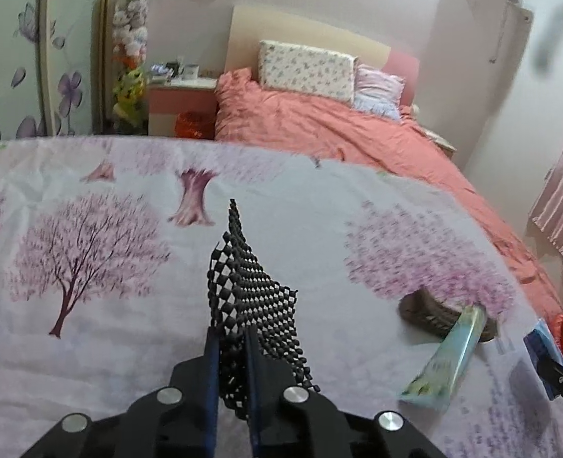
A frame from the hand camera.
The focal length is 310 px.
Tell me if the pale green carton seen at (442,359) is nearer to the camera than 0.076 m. no
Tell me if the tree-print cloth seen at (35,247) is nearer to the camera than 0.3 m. yes
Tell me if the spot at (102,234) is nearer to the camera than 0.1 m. no
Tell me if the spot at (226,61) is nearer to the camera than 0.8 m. no
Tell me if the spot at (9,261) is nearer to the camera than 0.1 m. no
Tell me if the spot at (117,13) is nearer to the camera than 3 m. yes
